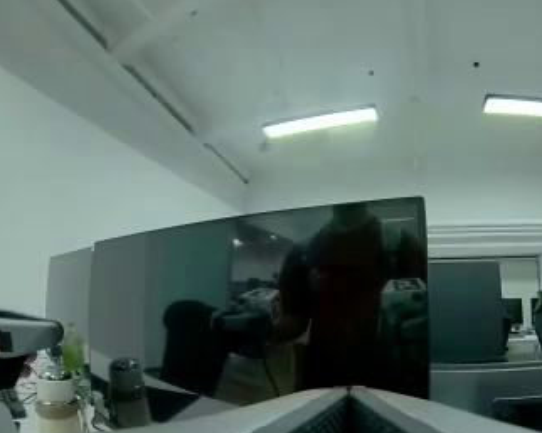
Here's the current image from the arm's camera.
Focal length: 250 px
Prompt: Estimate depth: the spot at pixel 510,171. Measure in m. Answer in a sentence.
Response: The range from the camera to the spot at pixel 510,171 is 2.414 meters.

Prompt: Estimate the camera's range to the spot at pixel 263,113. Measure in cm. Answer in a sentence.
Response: In camera coordinates, the spot at pixel 263,113 has a depth of 339.7 centimeters.

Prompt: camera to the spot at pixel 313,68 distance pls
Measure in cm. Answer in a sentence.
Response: The spot at pixel 313,68 is at a depth of 261.9 centimeters.

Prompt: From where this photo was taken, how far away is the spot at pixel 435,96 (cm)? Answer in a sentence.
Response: From where the picture was taken, the spot at pixel 435,96 is about 241.4 centimeters away.

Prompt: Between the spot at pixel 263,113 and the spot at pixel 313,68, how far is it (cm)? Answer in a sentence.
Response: In the real scene, the spot at pixel 313,68 and the spot at pixel 263,113 are separated by 96.9 centimeters, point to point.

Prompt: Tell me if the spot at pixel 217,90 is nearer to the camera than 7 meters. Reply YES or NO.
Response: YES.

